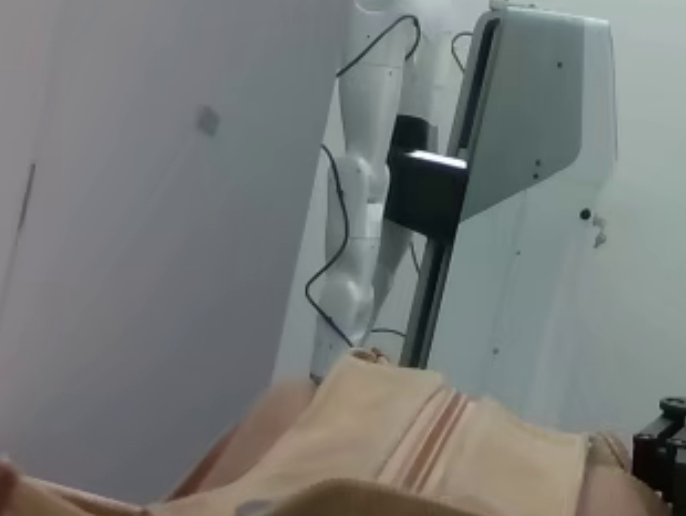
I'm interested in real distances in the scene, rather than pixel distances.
Operator: How far is pixel x=490, y=114 located from pixel x=465, y=215? Tell me briefly.
Robot: Approximately 0.6 ft.
Operator: How far is pixel x=465, y=215 from where the picture was taken? Tell me briefly.
Robot: The camera is 7.5 ft from pixel x=465, y=215.
Operator: Estimate the camera's range to pixel x=372, y=215. Tell me briefly.
Robot: Roughly 7.6 ft from the viewpoint.
Operator: I want the one farther from the camera, pixel x=678, y=76 or pixel x=490, y=114. Tell me briefly.
Robot: Pixel x=678, y=76 is deeper.
Operator: From where this photo was taken, how far away is pixel x=521, y=231? Tell me briefly.
Robot: Its depth is about 7.5 ft.
Operator: how far away is pixel x=538, y=397 from the camera in this shot
Tell me briefly.
Robot: Approximately 7.8 ft.
